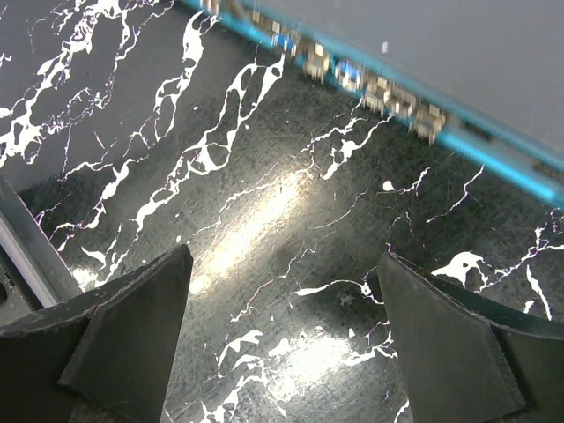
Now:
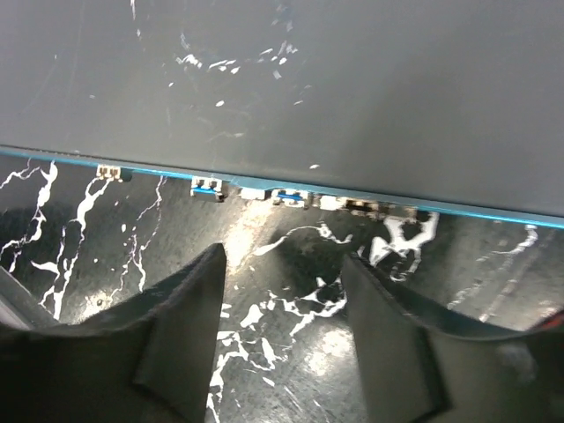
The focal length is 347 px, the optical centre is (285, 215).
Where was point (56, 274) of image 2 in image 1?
[103, 264]
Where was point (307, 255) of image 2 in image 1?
[344, 306]
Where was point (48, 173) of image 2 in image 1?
[118, 171]
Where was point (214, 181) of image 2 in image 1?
moved
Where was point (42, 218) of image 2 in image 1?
[103, 210]
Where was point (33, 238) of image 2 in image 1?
[88, 226]
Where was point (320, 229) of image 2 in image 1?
[362, 286]
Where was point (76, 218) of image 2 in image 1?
[135, 219]
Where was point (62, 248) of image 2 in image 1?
[114, 241]
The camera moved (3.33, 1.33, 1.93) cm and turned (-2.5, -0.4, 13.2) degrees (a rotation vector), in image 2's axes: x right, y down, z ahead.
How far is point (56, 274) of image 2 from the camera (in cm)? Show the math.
Match in image 1: (103, 264)
Lens distortion: small
With the camera's turn undone = (103, 264) rotated by (2.5, 0.4, -13.2) degrees = (122, 288)
Parallax in x = 122 - 56 = 66 px
Pixels from centre = 122 - 285 = -163 px
Depth = (focal length * move right - pixels from centre * move ahead) / parallax = (347 * 3.33 - (-163) * 1.93) / 66 = (1155.51 - (-314.59)) / 66 = 1470.1 / 66 = 22.3 cm
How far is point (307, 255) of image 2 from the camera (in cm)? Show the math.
Match in image 1: (344, 306)
Lens distortion: small
With the camera's turn undone = (344, 306) rotated by (2.5, 0.4, -13.2) degrees = (363, 274)
Parallax in x = 363 - 307 = 56 px
Pixels from centre = 363 - 285 = 78 px
Depth = (focal length * move right - pixels from centre * move ahead) / parallax = (347 * 3.33 - 78 * 1.93) / 56 = (1155.51 - 150.54) / 56 = 1004.97 / 56 = 17.9 cm
